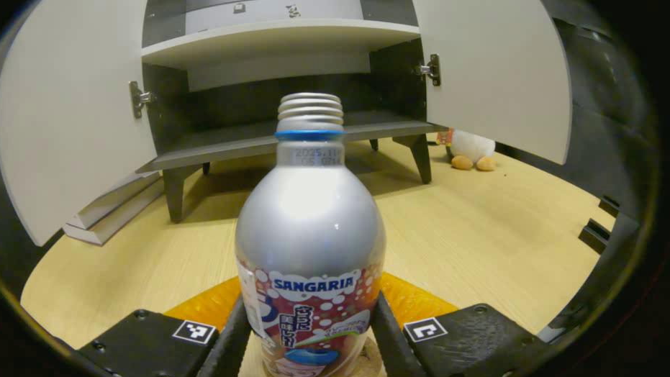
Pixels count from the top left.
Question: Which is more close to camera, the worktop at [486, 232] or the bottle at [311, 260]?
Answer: The bottle

